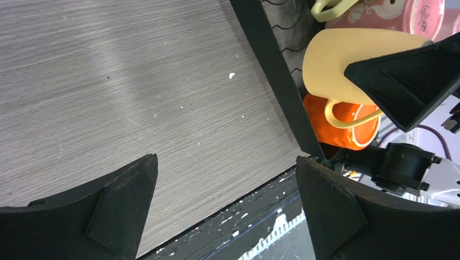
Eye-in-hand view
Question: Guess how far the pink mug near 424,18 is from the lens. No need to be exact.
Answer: 29 cm

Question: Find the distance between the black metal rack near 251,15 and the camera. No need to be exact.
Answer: 26 cm

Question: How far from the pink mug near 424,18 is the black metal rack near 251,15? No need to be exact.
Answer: 22 cm

